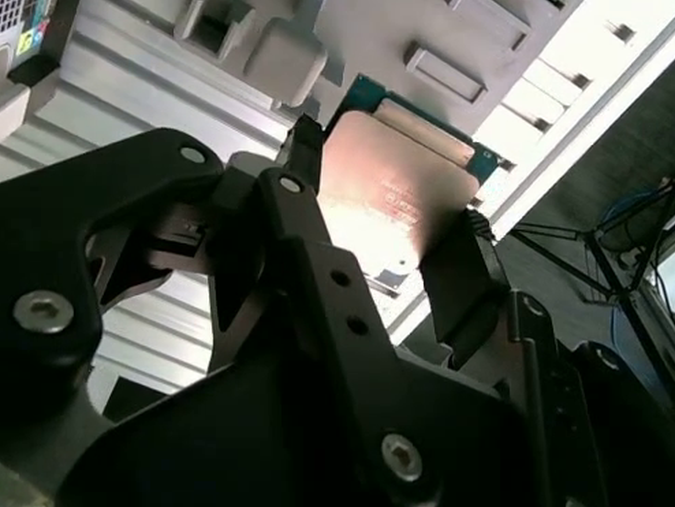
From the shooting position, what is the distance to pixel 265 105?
394 mm

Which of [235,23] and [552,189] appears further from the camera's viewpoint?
[552,189]

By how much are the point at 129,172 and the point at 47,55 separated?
13.08 inches

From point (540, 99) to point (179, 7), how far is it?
10.15 inches

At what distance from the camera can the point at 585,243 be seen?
1.31m

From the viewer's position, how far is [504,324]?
0.369ft

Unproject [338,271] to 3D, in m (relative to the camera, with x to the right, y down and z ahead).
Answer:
(0.000, 0.003, 0.088)

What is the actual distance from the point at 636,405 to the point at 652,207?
4.652 ft

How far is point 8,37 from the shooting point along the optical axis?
306mm

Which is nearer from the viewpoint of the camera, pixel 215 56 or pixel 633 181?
pixel 215 56

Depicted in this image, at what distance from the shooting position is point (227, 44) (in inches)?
12.73

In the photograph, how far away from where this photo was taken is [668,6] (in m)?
0.34

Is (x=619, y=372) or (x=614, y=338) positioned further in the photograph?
(x=614, y=338)

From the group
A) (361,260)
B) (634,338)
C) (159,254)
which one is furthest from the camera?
(634,338)

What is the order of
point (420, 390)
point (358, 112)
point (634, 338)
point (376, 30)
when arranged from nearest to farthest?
point (420, 390), point (358, 112), point (376, 30), point (634, 338)

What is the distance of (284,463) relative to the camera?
0.07 m

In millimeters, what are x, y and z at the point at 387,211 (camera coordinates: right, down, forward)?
(14, -12, 148)

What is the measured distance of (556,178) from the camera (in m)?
0.42

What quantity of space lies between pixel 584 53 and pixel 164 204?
35.4cm

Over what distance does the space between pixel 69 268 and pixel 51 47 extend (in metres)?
0.35

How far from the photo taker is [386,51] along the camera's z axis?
0.36 m

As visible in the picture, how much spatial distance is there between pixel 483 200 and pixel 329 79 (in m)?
0.16

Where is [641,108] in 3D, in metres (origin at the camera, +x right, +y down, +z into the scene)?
(0.708, -0.337, 1.228)
